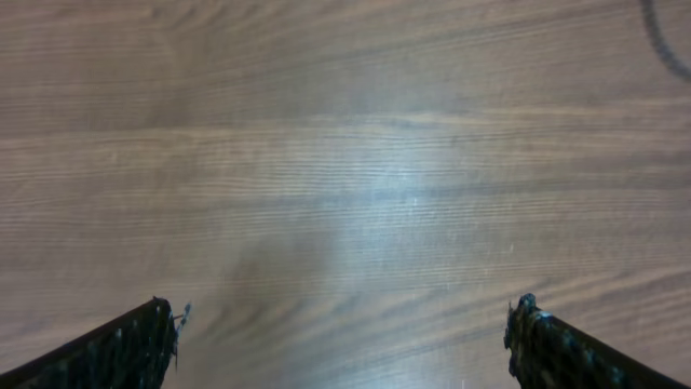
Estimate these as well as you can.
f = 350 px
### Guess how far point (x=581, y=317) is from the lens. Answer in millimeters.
316 mm

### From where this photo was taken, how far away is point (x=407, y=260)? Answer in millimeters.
314 mm

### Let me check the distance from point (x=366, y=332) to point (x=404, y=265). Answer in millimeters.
67 mm

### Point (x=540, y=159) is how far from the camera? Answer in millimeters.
334 mm

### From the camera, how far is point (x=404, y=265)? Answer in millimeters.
314 mm

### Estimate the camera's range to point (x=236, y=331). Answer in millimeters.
298 mm

